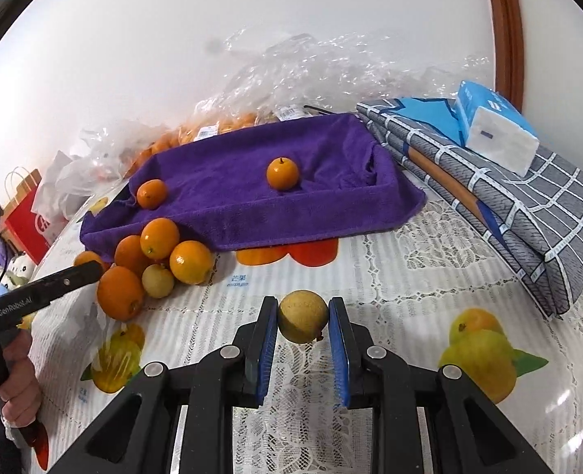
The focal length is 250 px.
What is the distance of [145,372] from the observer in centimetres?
6.2

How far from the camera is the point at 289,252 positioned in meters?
0.195

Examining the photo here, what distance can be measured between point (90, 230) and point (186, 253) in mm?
165

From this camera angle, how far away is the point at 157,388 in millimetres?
57

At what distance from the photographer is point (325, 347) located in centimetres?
13.2

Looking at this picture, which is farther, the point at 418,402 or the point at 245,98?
the point at 245,98

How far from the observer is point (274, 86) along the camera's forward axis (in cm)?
40.6

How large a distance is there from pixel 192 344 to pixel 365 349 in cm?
11.9

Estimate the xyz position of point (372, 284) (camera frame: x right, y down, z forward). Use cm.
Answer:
(5.3, 3.1, 15.8)

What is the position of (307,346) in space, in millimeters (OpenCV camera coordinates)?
(9, 63, 135)

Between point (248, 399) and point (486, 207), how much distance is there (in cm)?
19.6

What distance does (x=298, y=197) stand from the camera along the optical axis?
0.591 ft

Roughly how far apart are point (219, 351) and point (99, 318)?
187 mm

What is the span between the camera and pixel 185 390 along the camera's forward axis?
6.4 cm

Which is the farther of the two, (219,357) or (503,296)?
(503,296)

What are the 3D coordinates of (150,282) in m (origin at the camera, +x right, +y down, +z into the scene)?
(-0.109, 0.035, 0.171)

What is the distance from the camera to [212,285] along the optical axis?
0.609 ft

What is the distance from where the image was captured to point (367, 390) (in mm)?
64

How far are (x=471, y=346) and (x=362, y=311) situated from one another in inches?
2.87

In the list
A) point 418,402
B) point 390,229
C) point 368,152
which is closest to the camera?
point 418,402

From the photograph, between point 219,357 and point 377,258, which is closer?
point 219,357

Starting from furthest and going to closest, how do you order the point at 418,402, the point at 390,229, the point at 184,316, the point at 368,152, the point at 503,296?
the point at 368,152 → the point at 390,229 → the point at 184,316 → the point at 503,296 → the point at 418,402

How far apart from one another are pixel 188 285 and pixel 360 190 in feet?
0.499
